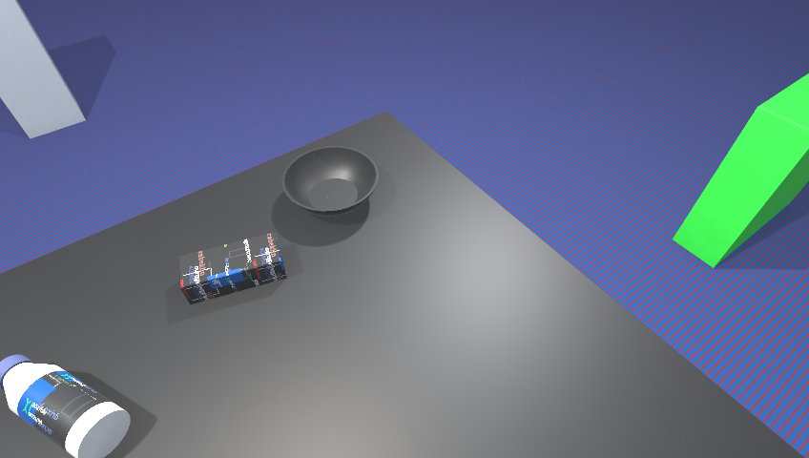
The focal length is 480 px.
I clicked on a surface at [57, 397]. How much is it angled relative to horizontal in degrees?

8

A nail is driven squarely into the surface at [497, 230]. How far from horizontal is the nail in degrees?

90

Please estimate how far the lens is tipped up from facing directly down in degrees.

42

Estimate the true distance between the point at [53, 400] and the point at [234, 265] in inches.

7.4

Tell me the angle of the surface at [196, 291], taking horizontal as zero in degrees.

90

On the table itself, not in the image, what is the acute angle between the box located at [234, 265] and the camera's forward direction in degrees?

70

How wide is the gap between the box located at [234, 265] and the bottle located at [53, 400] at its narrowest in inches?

4.5

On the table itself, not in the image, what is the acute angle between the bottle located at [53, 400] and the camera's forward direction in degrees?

62

